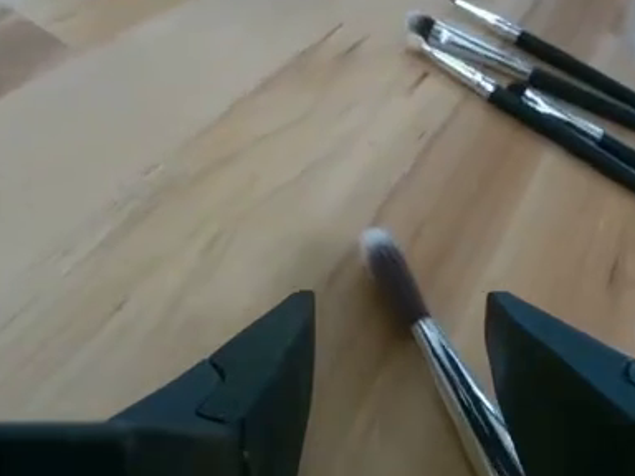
* **point [47, 192] z-depth:** 5 inches
* **point [227, 263] depth estimate:** 5 inches
* **more distant of point [531, 177] / point [57, 204]:** Point [531, 177]
